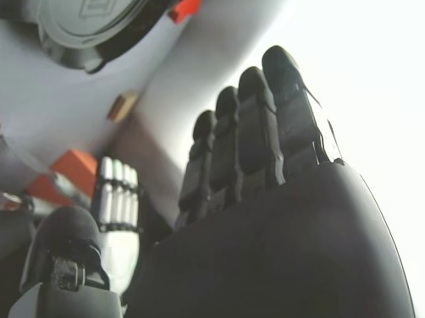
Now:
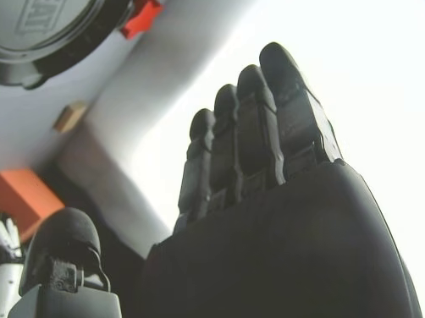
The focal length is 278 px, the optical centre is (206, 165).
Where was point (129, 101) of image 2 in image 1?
[177, 88]
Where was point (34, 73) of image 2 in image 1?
[95, 57]
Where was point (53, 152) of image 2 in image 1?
[107, 142]
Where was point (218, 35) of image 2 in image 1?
[265, 13]
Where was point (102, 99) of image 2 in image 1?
[150, 88]
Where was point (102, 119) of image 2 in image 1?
[151, 108]
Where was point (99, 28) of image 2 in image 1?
[152, 11]
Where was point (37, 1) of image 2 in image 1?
out of view
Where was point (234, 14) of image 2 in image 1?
out of view
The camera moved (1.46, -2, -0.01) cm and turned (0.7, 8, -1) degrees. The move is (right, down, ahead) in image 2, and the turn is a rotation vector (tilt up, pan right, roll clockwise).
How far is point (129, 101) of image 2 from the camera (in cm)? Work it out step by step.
In image 1: (177, 88)
Lens distortion: small
Corrected for the turn = (177, 88) rotated by (-0.7, -8, 1) degrees = (138, 89)
Disparity in y = 89 - 101 = -12 px
Pixels from centre = 89 - 165 = -76 px
Depth = (focal length * move down - pixels from centre * move ahead) / disparity = (278 * (-2) - (-76) * (-0.01)) / (-12) = (-556 - 0.76) / (-12) = -556.76 / (-12) = 46.4 cm
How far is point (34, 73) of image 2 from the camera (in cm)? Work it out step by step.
In image 1: (95, 57)
Lens distortion: small
Corrected for the turn = (95, 57) rotated by (-0.7, -8, 1) degrees = (50, 51)
Disparity in y = 51 - 73 = -22 px
Pixels from centre = 51 - 165 = -114 px
Depth = (focal length * move down - pixels from centre * move ahead) / disparity = (278 * (-2) - (-114) * (-0.01)) / (-22) = (-556 - 1.14) / (-22) = -557.14 / (-22) = 25.3 cm
